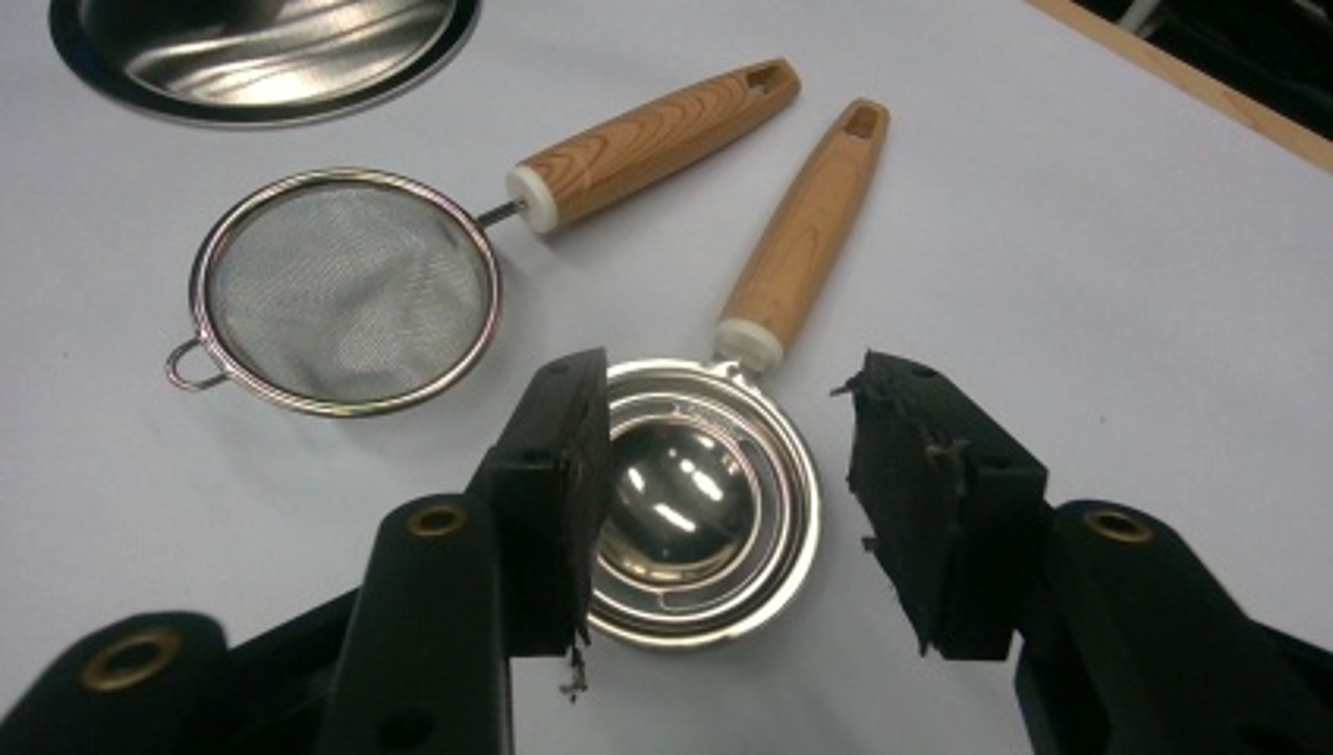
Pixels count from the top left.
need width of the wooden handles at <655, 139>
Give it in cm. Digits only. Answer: 2.3
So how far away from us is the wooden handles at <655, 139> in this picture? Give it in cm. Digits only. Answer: 20.8
